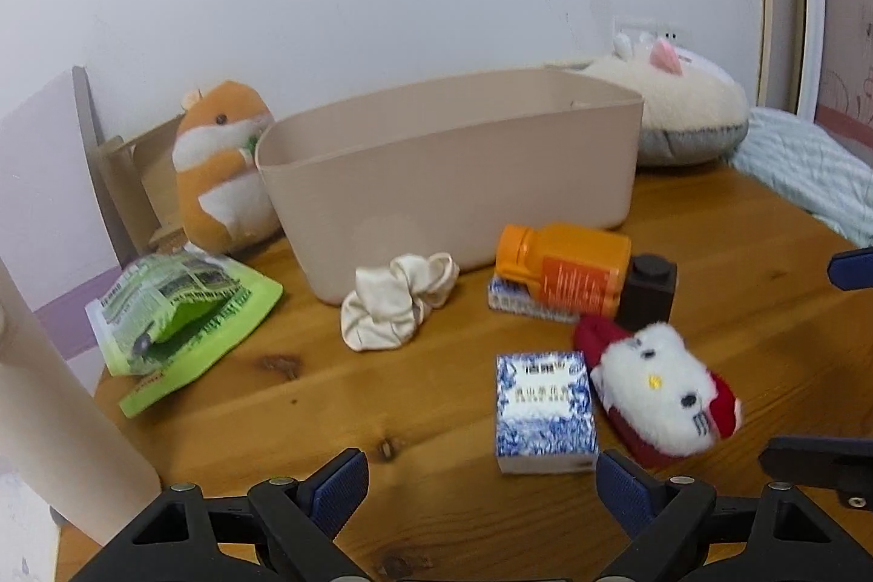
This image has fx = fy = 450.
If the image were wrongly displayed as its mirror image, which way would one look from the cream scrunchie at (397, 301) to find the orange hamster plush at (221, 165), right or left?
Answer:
right
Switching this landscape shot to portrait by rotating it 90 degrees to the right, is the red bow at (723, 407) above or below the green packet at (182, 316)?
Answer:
below
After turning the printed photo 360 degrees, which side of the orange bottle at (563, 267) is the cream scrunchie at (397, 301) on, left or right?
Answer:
left
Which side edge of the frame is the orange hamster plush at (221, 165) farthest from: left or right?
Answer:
right
